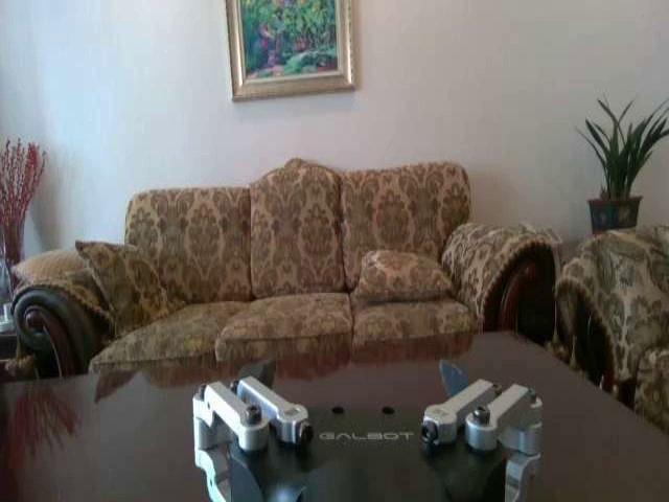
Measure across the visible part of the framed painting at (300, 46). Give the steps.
Real size ≈ 78.9 cm
Edge pixels: (230, 50), (354, 43)
Size in pixels = √((354 − 230)² + (50 − 43)²) = 124 px
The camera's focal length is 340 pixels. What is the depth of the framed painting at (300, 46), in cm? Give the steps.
Distance from the camera = focal length × real size ÷ size in pixels = 340 × 78.9 ÷ 124 = 216.3 cm
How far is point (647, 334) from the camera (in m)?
1.00
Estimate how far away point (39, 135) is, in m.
2.23
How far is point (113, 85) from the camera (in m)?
2.20
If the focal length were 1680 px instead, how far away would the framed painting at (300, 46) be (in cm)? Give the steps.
Distance from the camera = focal length × real size ÷ size in pixels = 1680 × 78.9 ÷ 124 = 1069.0 cm
